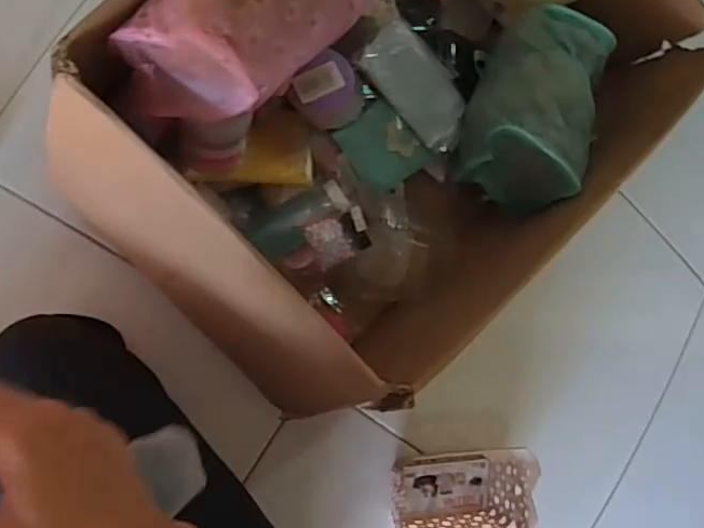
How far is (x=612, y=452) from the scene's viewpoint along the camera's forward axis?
74.9 centimetres

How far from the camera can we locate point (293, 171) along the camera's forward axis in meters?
0.584

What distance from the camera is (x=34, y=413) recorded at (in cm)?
23.4

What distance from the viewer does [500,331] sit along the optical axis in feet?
2.355

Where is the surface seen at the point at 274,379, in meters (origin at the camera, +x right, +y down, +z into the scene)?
(-0.061, 0.091, 0.515)

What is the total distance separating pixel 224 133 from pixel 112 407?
24.0 cm

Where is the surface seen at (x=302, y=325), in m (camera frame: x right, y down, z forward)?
(-0.034, 0.043, 0.455)

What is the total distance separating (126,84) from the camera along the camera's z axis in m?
0.502

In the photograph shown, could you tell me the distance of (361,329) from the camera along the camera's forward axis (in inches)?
25.04

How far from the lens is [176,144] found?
1.838 feet

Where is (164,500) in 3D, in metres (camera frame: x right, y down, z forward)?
(-0.093, 0.118, 0.309)

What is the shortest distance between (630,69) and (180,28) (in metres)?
0.549

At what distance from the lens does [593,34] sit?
1.967ft

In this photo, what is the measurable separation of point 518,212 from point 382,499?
12.33 inches

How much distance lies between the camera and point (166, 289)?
537 mm
